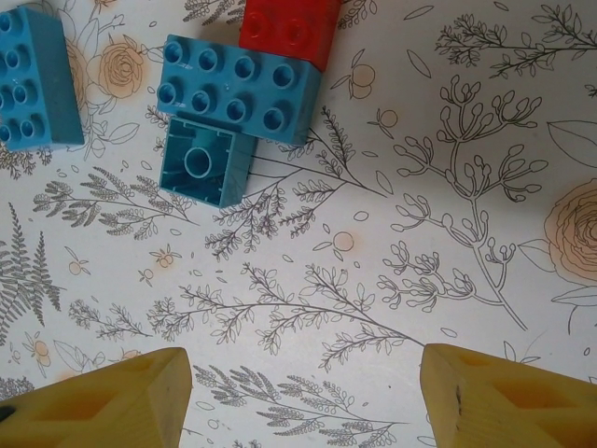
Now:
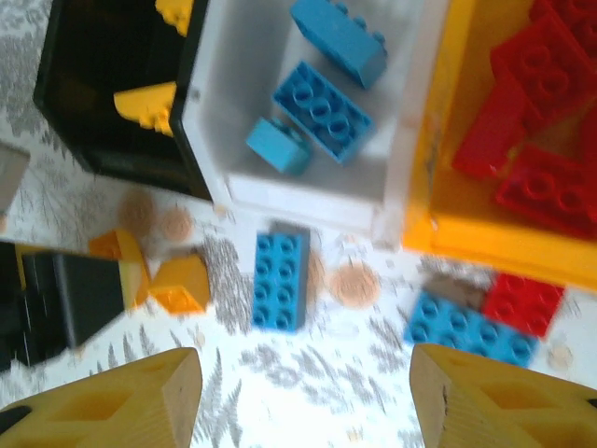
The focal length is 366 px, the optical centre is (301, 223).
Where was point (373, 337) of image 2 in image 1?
[156, 130]
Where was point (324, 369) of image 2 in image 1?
[116, 189]
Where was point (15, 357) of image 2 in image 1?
out of view
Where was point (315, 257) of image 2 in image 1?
[73, 47]
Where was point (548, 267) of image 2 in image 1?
out of view
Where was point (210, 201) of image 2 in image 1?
out of view
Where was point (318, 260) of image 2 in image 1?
[78, 51]
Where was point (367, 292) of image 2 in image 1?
[137, 74]
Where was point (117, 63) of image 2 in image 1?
out of view
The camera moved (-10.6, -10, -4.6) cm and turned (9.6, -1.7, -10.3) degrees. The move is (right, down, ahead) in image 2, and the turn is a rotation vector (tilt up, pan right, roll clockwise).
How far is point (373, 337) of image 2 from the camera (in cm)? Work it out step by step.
Same point in image 1: (156, 130)
Lens distortion: small
Without the rotation = (156, 130) rotated by (-9.6, 1.7, 10.3) degrees = (186, 171)
Disparity in x = 186 − 373 = -187 px
Pixels from centre = 186 − 301 = -115 px
Depth = (focal length × move right − pixels from centre × move ahead) ÷ disparity = (366 × (-10.6) − (-115) × (-4.6)) ÷ (-187) = (-3879.6 − 529) ÷ (-187) = -4408.6 ÷ (-187) = 23.6 cm
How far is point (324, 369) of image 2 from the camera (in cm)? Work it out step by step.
Same point in image 1: (116, 189)
Lens distortion: small
Without the rotation = (116, 189) rotated by (-9.6, 1.7, 10.3) degrees = (134, 219)
Disparity in x = 134 − 324 = -190 px
Pixels from centre = 134 − 301 = -167 px
Depth = (focal length × move right − pixels from centre × move ahead) ÷ disparity = (366 × (-10.6) − (-167) × (-4.6)) ÷ (-190) = (-3879.6 − 768.2) ÷ (-190) = -4647.8 ÷ (-190) = 24.5 cm
